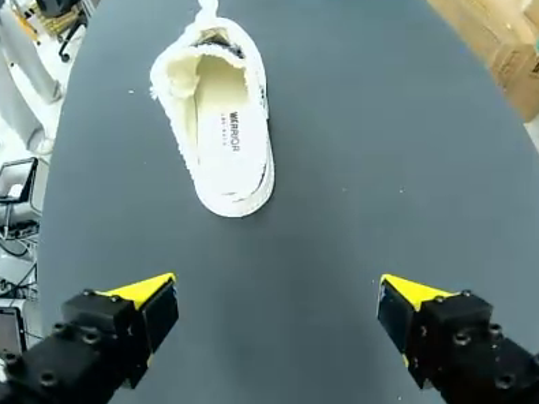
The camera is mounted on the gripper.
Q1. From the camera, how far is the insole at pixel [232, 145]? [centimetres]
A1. 28.0 cm.

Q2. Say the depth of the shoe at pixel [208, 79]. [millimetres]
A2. 307 mm.

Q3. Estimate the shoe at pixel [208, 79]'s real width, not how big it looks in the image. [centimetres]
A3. 8.9 cm.

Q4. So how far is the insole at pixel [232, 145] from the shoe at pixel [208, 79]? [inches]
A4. 3.5 in.

